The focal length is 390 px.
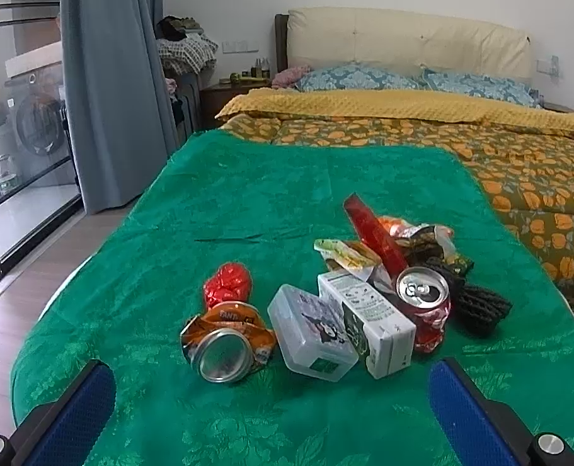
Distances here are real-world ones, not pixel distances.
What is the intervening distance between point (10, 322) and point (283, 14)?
239.1 cm

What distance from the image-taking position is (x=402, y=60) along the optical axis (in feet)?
7.181

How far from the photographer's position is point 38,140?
6.962ft

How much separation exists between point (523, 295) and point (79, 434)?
49.4 centimetres

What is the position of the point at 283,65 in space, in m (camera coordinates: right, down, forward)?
(-0.017, -1.126, 2.421)

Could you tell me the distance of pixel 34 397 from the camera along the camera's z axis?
0.962 feet

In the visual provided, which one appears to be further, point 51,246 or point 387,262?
point 51,246

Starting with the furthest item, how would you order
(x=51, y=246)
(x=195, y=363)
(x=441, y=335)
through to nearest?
(x=51, y=246) → (x=441, y=335) → (x=195, y=363)

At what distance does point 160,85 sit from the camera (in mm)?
2005

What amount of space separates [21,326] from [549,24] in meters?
3.509

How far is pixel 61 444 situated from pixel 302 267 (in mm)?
428

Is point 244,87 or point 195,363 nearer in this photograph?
point 195,363

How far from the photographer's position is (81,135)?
165.4 centimetres

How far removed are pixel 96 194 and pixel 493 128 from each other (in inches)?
71.88

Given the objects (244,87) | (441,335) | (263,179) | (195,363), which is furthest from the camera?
(244,87)

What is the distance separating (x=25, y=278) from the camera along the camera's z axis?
1.378 m

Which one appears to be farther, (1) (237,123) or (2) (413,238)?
(1) (237,123)

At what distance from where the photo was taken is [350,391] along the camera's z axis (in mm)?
313

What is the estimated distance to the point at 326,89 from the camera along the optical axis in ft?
6.691

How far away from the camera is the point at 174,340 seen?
1.230 feet

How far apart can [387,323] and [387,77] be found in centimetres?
205.1

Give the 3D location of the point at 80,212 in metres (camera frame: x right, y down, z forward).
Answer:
(-1.125, -0.128, 1.908)

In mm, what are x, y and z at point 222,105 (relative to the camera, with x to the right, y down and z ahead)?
(-419, -845, 2432)
